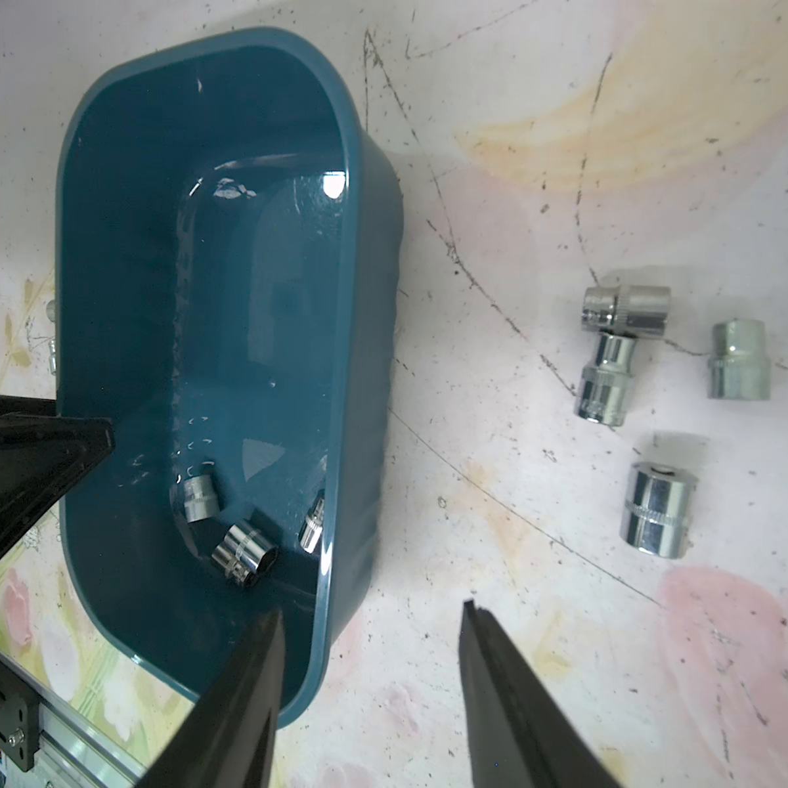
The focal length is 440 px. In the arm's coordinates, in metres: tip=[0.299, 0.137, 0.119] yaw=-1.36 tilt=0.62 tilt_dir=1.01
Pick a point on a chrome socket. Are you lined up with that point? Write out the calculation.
Chrome socket: pixel (658, 485)
Where the gripper would land if lowered vertically: (482, 501)
Gap right in the picture ≈ 0.061 m
Gap up in the picture ≈ 0.019 m
Picture right, in the arm's axes = (cos(yaw), sin(yaw)) = (cos(-1.36), sin(-1.36)) = (0.209, -0.978)
Picture up, in the arm's axes = (-sin(yaw), cos(yaw)) = (0.978, 0.209)
Move = gap right × picture right + gap up × picture up = 0.061 × (0.209, -0.978) + 0.019 × (0.978, 0.209) = (0.031, -0.056) m
Target = tip + move = (0.299, 0.137) + (0.031, -0.056) = (0.330, 0.081) m
Distance to move = √(0.031² + (-0.056)²) = 0.064 m
Lined up (within 0.02 m)? 0.064 ≥ 0.02, so no
